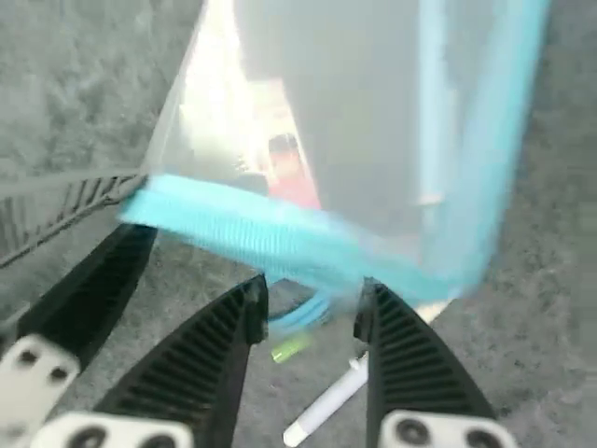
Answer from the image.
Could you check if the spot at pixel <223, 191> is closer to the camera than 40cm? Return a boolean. true
